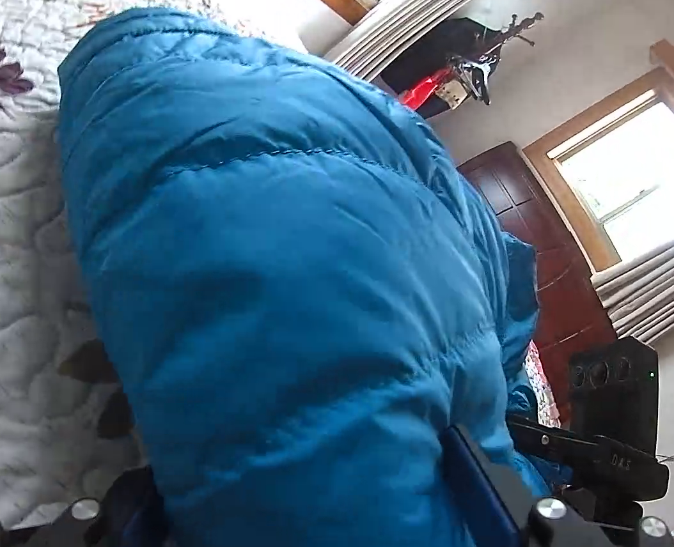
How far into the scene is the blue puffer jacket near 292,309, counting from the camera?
About 82 mm

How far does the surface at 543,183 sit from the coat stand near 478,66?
About 865 mm

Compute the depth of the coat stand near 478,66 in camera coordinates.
About 2004 mm

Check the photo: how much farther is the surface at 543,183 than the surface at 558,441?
About 2131 mm

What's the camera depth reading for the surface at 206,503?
About 70 mm

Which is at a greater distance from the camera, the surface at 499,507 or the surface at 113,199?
The surface at 113,199

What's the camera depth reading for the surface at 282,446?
About 73 mm

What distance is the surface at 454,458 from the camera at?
About 90 mm

